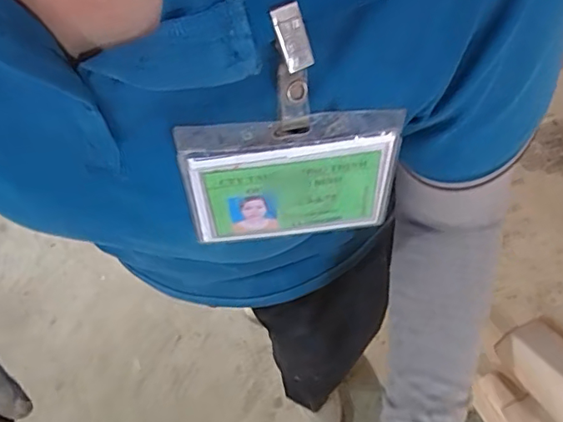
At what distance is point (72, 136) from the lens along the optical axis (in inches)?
10.49

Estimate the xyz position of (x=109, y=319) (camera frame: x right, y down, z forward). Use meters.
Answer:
(-0.439, 0.279, 1.375)

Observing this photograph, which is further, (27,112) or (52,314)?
(52,314)

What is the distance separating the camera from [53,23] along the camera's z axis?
0.781 ft

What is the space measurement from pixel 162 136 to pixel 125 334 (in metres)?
1.207

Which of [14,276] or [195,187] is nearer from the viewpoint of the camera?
[195,187]

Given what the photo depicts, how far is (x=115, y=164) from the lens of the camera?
27.3 centimetres

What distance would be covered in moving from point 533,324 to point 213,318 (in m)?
1.084

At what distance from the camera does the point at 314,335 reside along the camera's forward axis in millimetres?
564

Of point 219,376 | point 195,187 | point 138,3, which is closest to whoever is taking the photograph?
point 138,3

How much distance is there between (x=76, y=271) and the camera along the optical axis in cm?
141.0

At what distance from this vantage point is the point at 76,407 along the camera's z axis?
1.290 m

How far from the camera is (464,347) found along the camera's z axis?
0.334 metres

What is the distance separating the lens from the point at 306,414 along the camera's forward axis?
1.247m

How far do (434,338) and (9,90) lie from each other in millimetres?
282

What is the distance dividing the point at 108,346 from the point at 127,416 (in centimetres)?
17.8

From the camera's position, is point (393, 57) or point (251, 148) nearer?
point (393, 57)

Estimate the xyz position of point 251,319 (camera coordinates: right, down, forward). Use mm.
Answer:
(-76, 276, 1357)

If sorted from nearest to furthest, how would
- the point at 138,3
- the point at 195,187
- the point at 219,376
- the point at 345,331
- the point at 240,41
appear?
the point at 240,41 → the point at 138,3 → the point at 195,187 → the point at 345,331 → the point at 219,376

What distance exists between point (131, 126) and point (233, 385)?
1159mm

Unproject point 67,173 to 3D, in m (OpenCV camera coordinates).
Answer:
(-0.111, -0.019, 0.281)

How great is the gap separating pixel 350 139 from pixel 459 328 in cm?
17.2

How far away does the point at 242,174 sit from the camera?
0.799ft
